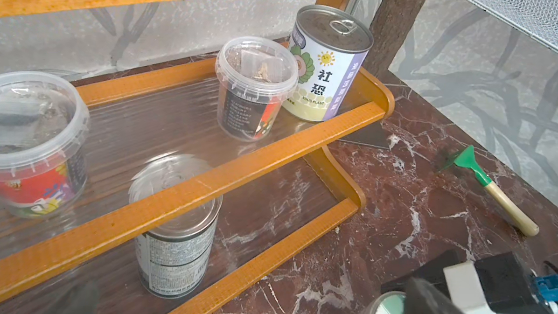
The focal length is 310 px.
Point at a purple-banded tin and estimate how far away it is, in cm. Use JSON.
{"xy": [328, 70], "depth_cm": 28.4}
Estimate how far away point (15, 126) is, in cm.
17.9
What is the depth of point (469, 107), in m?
0.693
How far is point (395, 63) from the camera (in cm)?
80.5
